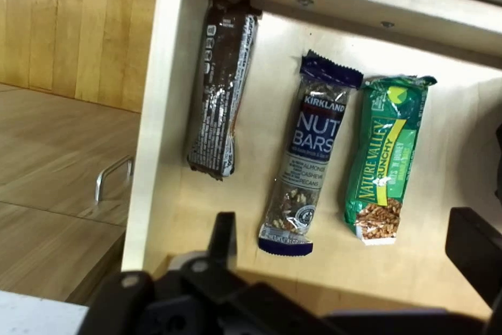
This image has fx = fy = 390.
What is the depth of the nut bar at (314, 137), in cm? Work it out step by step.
True span ≈ 15.6 cm
Opposite edges: (286, 255), (333, 62)
Span in the image = √((333 - 286)² + (255 - 62)²) = 199 px
Distance = focal length · true span / span in the image = 390 · 15.6 / 199 = 30.6 cm
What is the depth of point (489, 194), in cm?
32.5
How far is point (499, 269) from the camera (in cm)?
12.6
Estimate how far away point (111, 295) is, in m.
0.10
